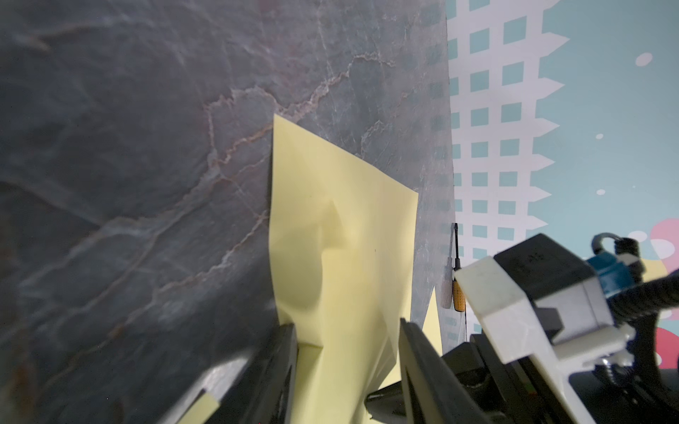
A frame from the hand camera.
Query: Does the yellow paper at <317, 243> lie closer than 0.02 m to the tips of the claw?
Result: no
